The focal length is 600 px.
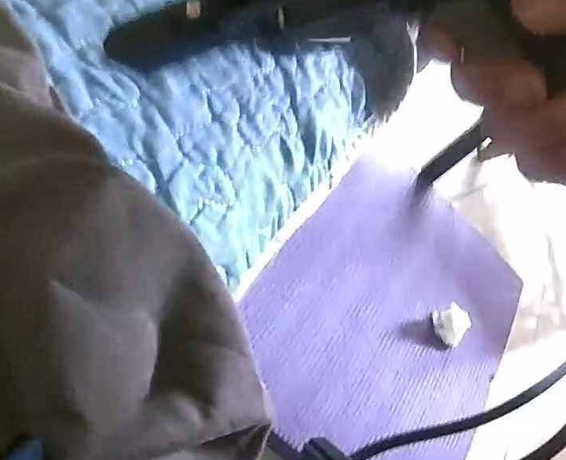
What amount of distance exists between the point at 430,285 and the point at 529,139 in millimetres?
646

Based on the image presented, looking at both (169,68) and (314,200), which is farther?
(314,200)

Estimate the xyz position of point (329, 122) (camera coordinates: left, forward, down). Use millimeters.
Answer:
(-29, 345, -63)

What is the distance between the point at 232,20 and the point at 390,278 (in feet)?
2.114

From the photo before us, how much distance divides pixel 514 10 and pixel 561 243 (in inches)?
39.86

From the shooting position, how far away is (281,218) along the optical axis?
30.3 centimetres

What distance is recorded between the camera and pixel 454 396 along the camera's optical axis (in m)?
0.728

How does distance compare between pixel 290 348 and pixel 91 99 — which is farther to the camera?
pixel 290 348

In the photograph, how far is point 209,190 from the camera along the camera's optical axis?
0.856 feet

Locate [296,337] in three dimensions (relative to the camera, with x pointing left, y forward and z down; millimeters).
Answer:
(-16, 657, 120)

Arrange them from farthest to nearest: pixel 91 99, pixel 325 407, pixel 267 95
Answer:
pixel 325 407
pixel 267 95
pixel 91 99

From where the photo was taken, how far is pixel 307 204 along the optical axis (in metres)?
0.326

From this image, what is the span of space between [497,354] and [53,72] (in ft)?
2.419

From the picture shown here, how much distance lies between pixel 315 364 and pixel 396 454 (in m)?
0.146

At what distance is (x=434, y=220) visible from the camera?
870 millimetres

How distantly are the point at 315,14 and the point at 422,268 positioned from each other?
68.0 centimetres

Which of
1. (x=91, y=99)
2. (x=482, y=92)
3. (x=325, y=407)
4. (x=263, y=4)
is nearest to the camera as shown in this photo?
(x=263, y=4)

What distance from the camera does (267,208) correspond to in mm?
291

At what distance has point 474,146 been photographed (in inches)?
34.40

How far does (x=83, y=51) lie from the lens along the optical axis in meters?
0.255

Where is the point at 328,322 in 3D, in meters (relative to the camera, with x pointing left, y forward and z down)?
(-0.054, 0.688, 0.107)

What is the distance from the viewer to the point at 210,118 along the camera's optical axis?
0.277 meters
